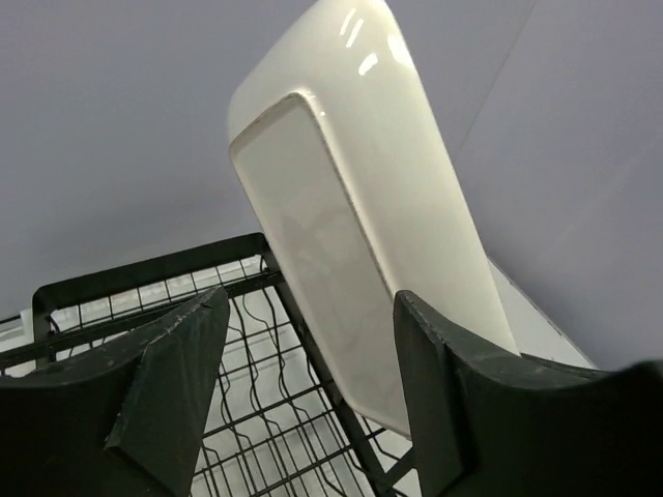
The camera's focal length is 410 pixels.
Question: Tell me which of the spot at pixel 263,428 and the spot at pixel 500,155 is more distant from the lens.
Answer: My answer is the spot at pixel 500,155.

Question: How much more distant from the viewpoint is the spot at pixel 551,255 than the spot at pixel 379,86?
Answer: 510 mm more distance.

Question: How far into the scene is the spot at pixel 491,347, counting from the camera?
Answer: Estimated at 91 mm.

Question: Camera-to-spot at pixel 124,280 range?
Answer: I'd say 538 mm.

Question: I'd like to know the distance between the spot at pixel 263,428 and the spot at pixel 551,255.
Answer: roughly 526 mm

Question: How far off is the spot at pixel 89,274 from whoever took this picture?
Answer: About 516 mm.

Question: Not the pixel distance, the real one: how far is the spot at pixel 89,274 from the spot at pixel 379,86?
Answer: I'd say 492 mm.

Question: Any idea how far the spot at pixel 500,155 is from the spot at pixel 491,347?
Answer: It comes to 683 mm.

